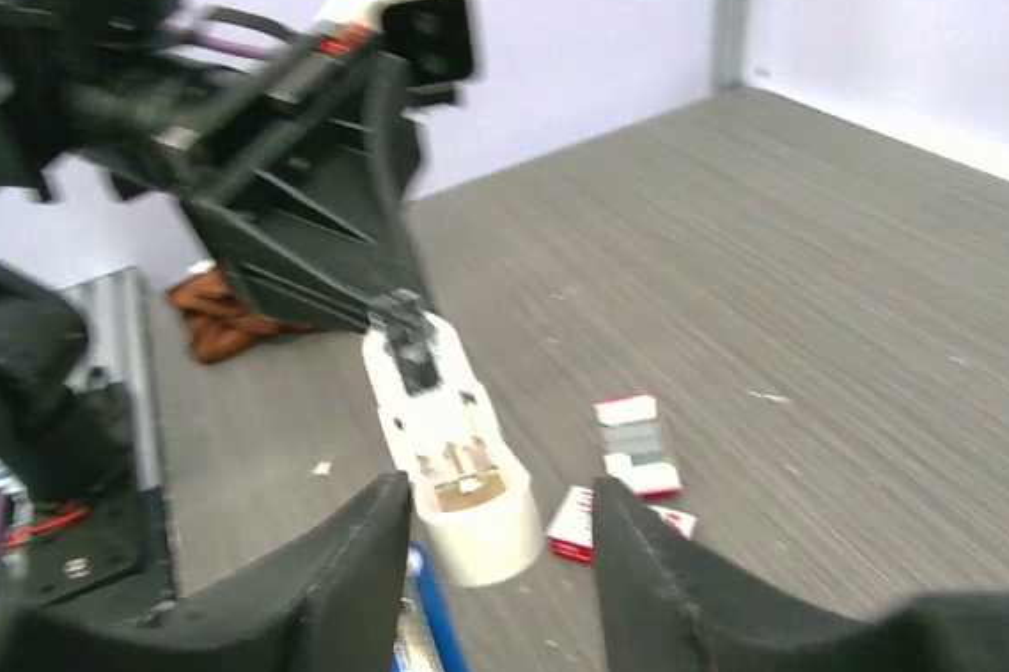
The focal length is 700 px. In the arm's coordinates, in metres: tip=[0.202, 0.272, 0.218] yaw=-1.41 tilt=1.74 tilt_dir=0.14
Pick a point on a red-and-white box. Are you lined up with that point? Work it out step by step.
Red-and-white box: pixel (635, 438)
Spot straight below the gripper: below the picture
Gap right in the picture: about 0.054 m
Gap up in the picture: about 0.208 m
Picture right, in the arm's axes = (cos(yaw), sin(yaw)) = (cos(-1.41), sin(-1.41)) = (0.160, -0.987)
Picture up, in the arm's axes = (-sin(yaw), cos(yaw)) = (0.987, 0.160)
Move = gap right * picture right + gap up * picture up = 0.054 * (0.160, -0.987) + 0.208 * (0.987, 0.160) = (0.214, -0.020) m
Goal = tip + move = (0.202, 0.272) + (0.214, -0.020) = (0.416, 0.252) m
Length of the move = sqrt(0.214^2 + (-0.020)^2) = 0.215 m
Lined up (within 0.02 m)? 0.215 >= 0.02, so no
